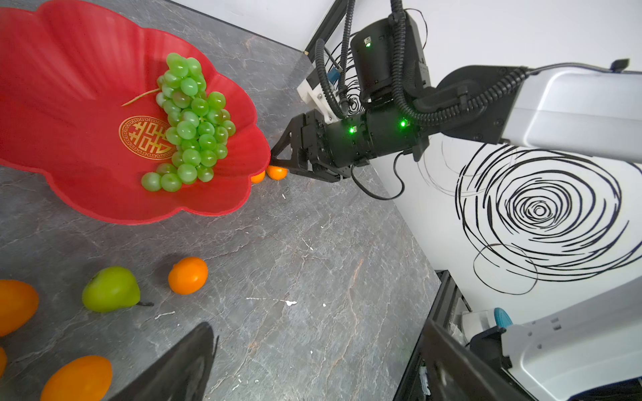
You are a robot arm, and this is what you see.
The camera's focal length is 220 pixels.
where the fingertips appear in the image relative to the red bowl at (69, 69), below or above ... below
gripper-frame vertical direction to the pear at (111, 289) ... down
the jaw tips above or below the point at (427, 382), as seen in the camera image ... above
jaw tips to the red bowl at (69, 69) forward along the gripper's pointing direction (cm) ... 20.5
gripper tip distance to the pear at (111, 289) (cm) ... 17.5
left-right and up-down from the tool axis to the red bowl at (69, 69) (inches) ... 9.9 to the left, 3.9 up
